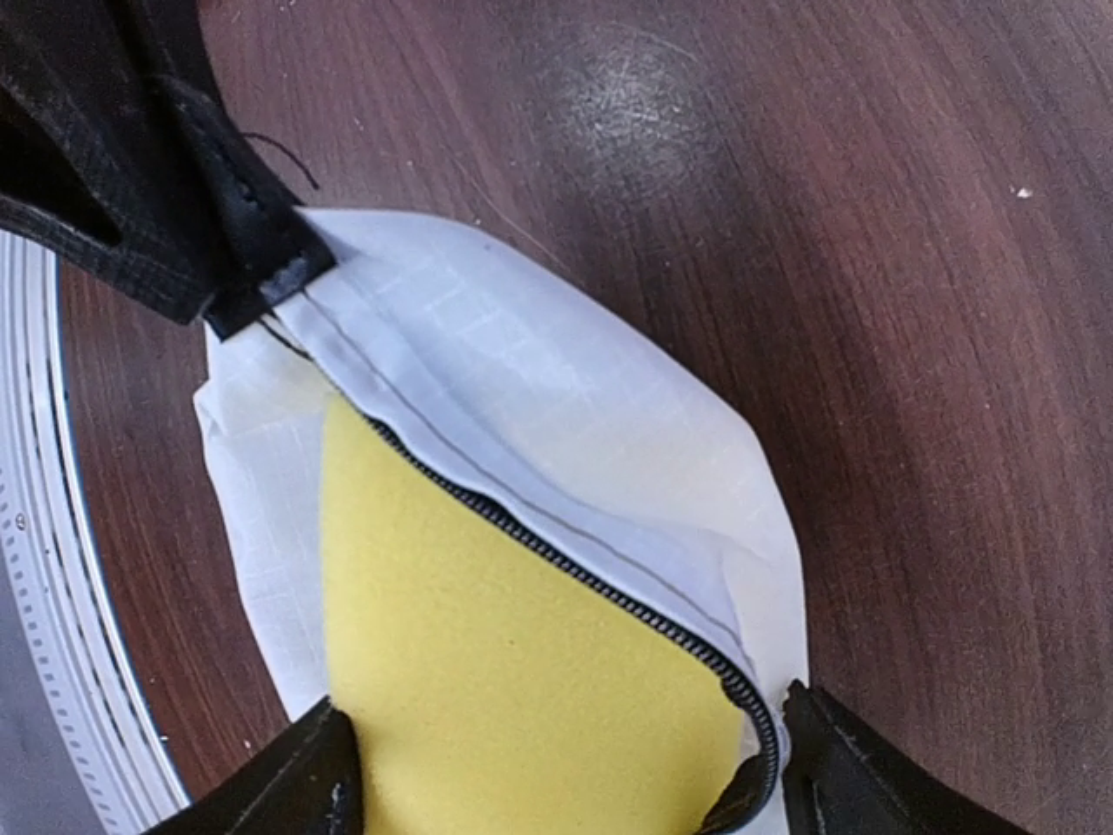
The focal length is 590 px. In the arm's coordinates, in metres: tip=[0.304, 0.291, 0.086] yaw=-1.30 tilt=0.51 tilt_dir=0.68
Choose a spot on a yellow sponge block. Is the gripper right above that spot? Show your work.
Yellow sponge block: at (512, 703)
Where the gripper would land: (574, 729)
Offset right in the image ≈ -0.007 m
Offset up in the image ≈ 0.010 m
Image right, in the arm's axes = (cos(yaw), sin(yaw)) = (cos(-1.30), sin(-1.30)) = (0.267, -0.964)
Image up, in the arm's axes = (-sin(yaw), cos(yaw)) = (0.964, 0.267)
Move = offset right * image right + offset up * image up = -0.007 * (0.267, -0.964) + 0.010 * (0.964, 0.267) = (0.008, 0.009) m
Target = tip + move = (0.304, 0.291) + (0.008, 0.009) = (0.312, 0.300) m
Length of the move = sqrt(0.008^2 + 0.009^2) = 0.012 m
Lined up (within 0.02 m)? 0.012 < 0.02, so yes
